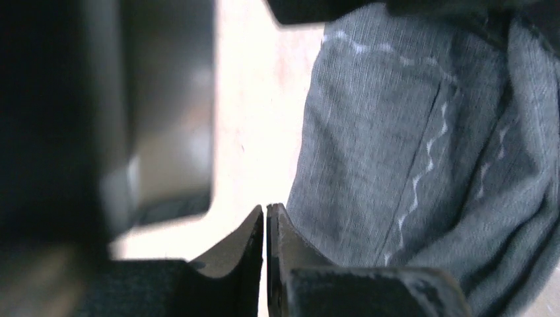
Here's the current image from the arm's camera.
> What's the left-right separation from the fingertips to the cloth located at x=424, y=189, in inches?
right 3.2
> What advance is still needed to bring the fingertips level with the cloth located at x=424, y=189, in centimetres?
0.6
